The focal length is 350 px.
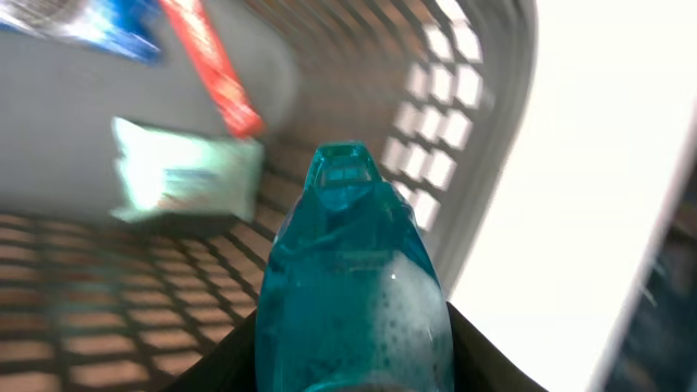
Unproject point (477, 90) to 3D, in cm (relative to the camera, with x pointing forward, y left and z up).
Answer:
(27.0, -9.7, 8.1)

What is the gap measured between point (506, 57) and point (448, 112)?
0.06 meters

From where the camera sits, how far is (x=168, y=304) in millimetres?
243

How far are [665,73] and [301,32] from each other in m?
0.41

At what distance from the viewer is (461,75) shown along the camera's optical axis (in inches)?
10.83

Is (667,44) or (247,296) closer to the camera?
(247,296)

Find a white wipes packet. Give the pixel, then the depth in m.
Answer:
(185, 174), 0.320 m

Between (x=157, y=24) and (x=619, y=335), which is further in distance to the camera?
(x=619, y=335)

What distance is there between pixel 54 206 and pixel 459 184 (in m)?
0.32

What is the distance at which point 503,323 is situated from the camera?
473 millimetres

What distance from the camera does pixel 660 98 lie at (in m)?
0.40

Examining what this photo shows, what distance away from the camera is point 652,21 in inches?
16.25

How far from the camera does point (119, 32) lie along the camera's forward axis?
0.26 meters

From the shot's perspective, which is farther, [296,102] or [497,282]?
[497,282]

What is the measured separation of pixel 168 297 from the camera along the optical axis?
25.1 cm

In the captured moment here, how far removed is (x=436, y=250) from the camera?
0.897ft

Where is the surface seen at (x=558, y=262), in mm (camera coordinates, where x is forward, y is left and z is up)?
(443, -261, -84)

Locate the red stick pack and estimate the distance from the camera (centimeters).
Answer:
(212, 65), 32.7 centimeters

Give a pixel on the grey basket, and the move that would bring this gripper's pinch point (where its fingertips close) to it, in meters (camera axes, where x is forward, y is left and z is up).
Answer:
(457, 98), offset (0.184, -0.086, 0.111)

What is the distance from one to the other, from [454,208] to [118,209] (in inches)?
11.15

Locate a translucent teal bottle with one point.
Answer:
(351, 278)
